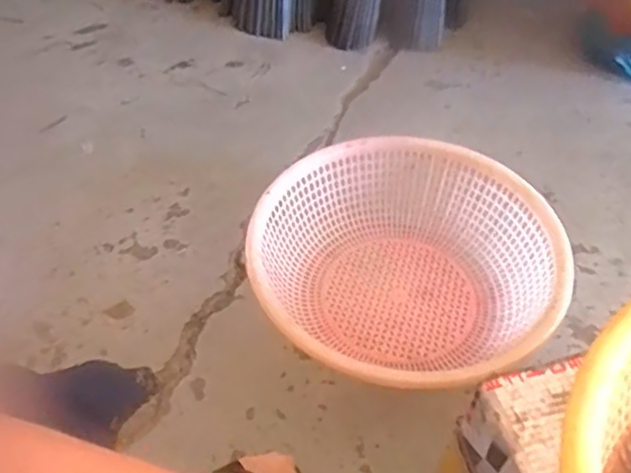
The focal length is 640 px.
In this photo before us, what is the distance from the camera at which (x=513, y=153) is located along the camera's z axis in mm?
1115

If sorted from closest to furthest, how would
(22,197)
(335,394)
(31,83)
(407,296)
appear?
1. (335,394)
2. (407,296)
3. (22,197)
4. (31,83)

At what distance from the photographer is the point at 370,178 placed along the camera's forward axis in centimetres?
97.1

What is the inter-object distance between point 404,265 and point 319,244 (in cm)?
13.3

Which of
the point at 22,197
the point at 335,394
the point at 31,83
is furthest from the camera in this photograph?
the point at 31,83

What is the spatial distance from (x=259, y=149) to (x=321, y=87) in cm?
19.7

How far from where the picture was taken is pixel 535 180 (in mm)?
1076

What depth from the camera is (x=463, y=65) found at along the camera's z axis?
1.27m

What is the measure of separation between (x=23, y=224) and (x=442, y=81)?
79.0 cm

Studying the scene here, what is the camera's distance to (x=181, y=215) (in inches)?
40.46

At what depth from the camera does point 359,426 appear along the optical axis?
791mm

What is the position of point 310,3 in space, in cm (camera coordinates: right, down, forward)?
(-1.0, -49.2, 134.6)

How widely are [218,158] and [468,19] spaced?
0.61 metres

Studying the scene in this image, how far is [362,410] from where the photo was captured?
0.81m

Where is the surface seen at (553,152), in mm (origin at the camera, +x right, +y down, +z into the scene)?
(422, -149, 1129)

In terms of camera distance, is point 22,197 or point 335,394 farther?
point 22,197

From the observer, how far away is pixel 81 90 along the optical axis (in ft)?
3.94

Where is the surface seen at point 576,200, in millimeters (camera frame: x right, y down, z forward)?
(430, -59, 1047)

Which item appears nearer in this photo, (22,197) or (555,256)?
(555,256)

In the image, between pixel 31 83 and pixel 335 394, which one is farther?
pixel 31 83

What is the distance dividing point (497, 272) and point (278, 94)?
1.805 feet

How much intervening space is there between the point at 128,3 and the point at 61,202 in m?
0.63

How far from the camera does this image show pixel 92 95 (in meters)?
1.20
